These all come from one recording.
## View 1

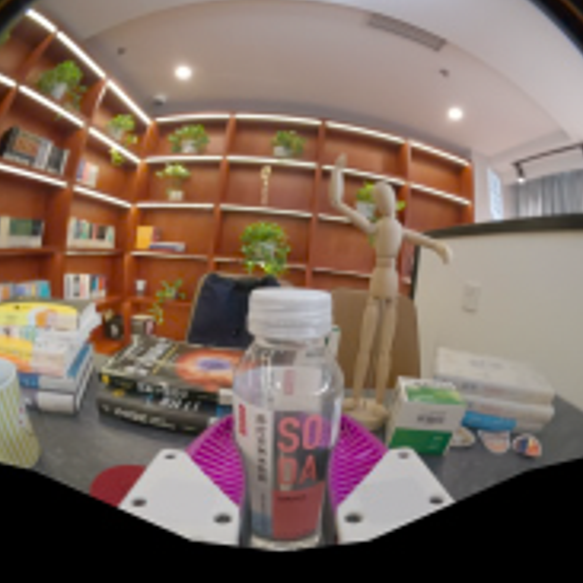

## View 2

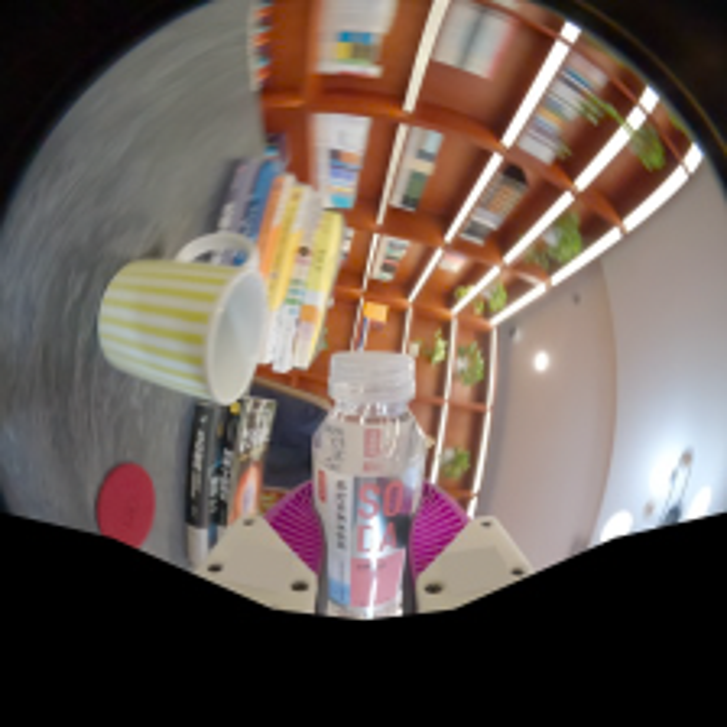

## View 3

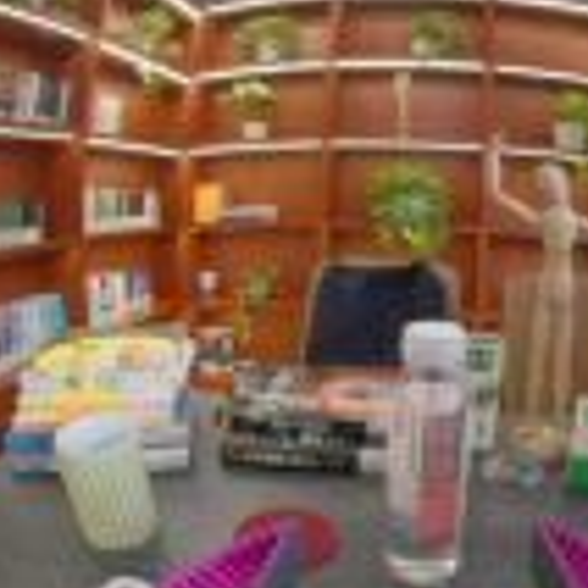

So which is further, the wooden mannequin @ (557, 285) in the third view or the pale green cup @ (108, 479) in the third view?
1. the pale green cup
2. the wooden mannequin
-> 2
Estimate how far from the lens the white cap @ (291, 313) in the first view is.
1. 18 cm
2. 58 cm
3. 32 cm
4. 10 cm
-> 4
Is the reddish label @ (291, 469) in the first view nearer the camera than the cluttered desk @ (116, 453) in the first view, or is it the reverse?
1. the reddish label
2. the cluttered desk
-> 1
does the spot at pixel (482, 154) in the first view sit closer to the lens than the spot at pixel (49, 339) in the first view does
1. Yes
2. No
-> 2
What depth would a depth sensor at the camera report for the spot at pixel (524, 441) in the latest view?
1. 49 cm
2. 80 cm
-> 1
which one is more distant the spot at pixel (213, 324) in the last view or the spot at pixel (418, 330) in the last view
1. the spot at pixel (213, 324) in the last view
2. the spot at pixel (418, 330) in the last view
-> 1
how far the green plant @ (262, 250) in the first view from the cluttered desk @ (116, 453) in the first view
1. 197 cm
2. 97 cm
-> 1
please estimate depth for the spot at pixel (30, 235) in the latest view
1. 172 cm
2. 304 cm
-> 1
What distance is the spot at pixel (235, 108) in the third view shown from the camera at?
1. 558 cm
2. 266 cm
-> 2
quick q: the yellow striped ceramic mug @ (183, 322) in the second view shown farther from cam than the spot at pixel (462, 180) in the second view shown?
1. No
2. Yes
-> 1
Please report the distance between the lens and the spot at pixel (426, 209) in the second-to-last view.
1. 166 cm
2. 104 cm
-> 1
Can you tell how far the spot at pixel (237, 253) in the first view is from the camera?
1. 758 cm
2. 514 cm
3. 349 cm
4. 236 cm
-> 4
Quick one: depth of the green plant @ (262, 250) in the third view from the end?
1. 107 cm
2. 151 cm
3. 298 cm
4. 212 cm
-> 4
